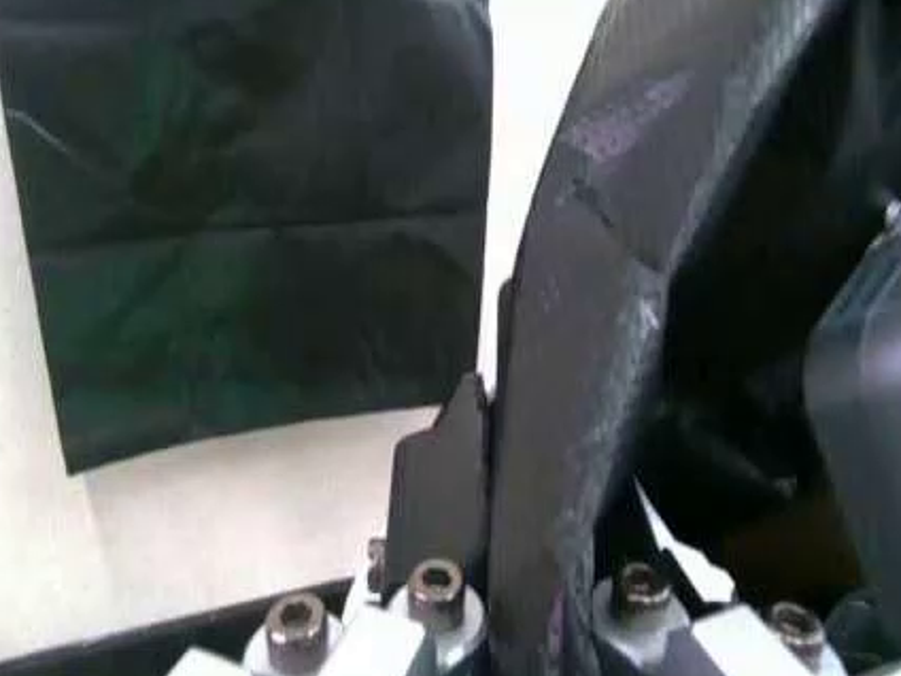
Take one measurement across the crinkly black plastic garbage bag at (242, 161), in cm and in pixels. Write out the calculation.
Physical span ≈ 30.7 cm
Opposite edges: (17, 191), (490, 130)
Apparent span = √((490 - 17)² + (191 - 130)²) = 477 px
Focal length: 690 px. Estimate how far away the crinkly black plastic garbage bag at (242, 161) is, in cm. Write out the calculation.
Distance from the camera = focal length · physical span / apparent span = 690 · 30.7 / 477 = 44.4 cm
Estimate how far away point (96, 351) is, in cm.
44.8
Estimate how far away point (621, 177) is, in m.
0.092
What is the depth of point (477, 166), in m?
0.507
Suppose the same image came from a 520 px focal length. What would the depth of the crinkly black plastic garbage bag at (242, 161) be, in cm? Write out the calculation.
Distance from the camera = focal length · physical span / apparent span = 520 · 30.7 / 477 = 33.5 cm
